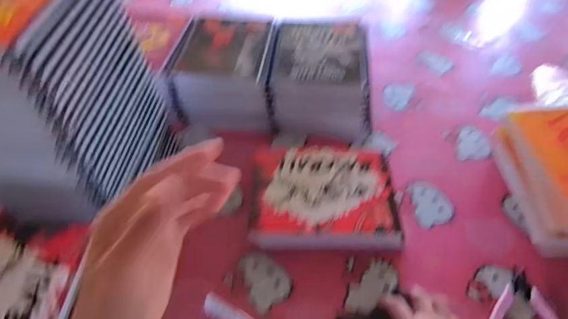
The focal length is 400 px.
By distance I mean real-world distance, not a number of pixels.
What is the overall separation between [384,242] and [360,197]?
2.77 inches

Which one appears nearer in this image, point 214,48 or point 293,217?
point 293,217

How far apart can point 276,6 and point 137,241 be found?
37.62 inches

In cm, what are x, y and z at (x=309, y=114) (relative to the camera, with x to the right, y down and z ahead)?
(4.3, -7.5, 66.0)

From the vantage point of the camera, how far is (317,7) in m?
1.046

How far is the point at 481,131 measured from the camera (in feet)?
2.314

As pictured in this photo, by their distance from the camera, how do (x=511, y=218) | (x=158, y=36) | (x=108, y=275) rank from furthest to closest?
(x=158, y=36)
(x=511, y=218)
(x=108, y=275)

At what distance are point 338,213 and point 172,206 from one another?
34.3 cm

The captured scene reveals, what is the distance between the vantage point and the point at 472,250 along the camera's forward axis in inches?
21.69

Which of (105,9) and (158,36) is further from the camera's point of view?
(158,36)

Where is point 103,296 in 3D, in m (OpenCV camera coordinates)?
(-0.100, 0.076, 0.219)

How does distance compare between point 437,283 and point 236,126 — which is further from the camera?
point 236,126

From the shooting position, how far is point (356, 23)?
2.354 feet

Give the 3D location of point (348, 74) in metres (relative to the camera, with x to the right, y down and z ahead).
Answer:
(0.103, -0.137, 0.634)

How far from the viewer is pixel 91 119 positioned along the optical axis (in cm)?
41.9

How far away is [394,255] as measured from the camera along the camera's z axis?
0.552 meters

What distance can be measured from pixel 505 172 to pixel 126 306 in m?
0.615

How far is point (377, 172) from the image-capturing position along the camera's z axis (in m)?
0.574

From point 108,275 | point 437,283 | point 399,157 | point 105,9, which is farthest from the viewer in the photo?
point 399,157

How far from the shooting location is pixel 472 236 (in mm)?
564

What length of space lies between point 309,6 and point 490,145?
1.992ft

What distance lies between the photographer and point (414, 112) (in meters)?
0.744

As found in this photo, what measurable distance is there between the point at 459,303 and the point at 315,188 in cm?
23.7
